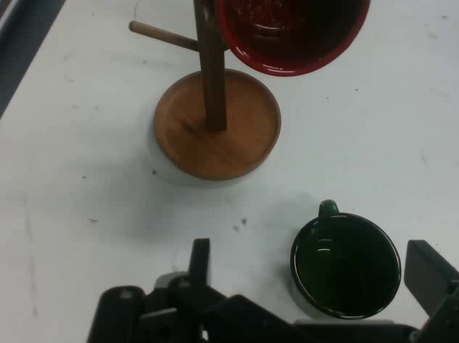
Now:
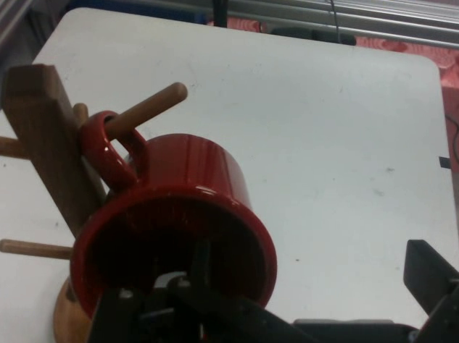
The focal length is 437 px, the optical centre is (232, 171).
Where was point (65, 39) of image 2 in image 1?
out of view
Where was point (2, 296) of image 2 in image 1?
[106, 114]
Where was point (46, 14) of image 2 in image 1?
out of view
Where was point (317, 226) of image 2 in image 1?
[375, 63]
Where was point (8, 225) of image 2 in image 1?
[103, 61]
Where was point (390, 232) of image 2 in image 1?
[441, 68]
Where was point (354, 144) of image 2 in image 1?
out of view
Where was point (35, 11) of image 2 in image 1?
out of view
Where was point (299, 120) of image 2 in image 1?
out of view
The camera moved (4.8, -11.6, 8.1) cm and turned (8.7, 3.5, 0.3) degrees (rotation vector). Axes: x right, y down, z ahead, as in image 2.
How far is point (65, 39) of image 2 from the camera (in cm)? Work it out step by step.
In image 1: out of view, so can't triangulate
Depth ≈ 68.8 cm
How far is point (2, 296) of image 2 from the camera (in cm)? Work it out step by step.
In image 1: (106, 114)
Lens distortion: small
Without the rotation = (106, 114) rotated by (-8.7, -3.5, -0.3) degrees = (78, 181)
Shift in y = 181 - 296 = -115 px
Pixels from centre = 181 - 171 = 10 px
Depth = (focal length · move down - pixels from centre · move ahead) / shift = (437 · (-11.6) - 10 · 8.1) / (-115) = (-5069.2 - 81) / (-115) = -5150.2 / (-115) = 44.8 cm
